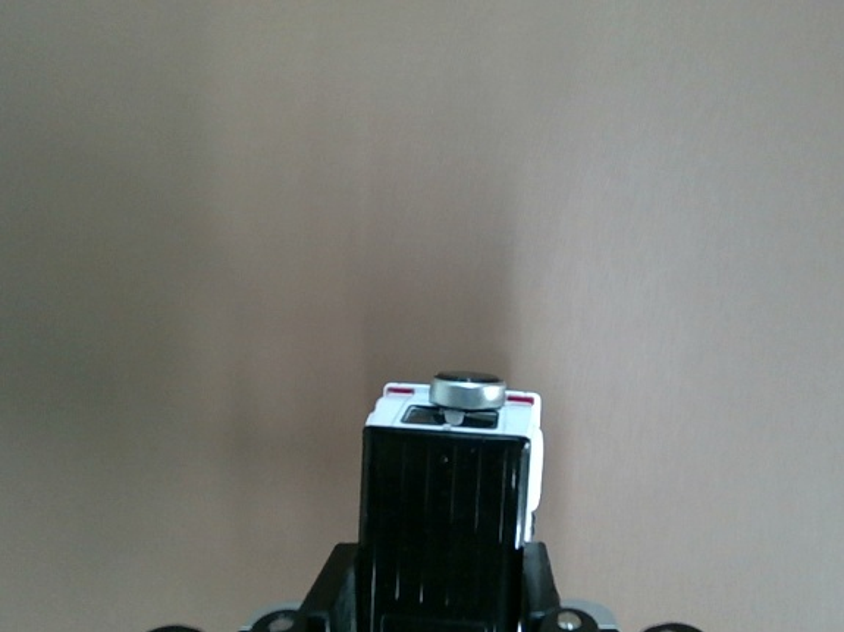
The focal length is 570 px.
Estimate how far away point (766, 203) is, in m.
0.204
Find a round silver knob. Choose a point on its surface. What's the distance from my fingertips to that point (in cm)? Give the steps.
Where the fingertips would meet: pixel (438, 573), depth: about 16.4 cm
Round silver knob: pixel (455, 389), depth: about 14.3 cm
Forward = object depth - fingertip depth = 14.3 - 16.4 = -2.1 cm
Right of the fingertips: about 0.6 cm
Down from the fingertips: about -5.4 cm
Total distance = sqrt(forward^2 + right^2 + down^2) = sqrt((-2.1)^2 + 0.6^2 + (-5.4)^2) = 5.8 cm
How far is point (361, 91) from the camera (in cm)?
21.0
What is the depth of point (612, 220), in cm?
20.8
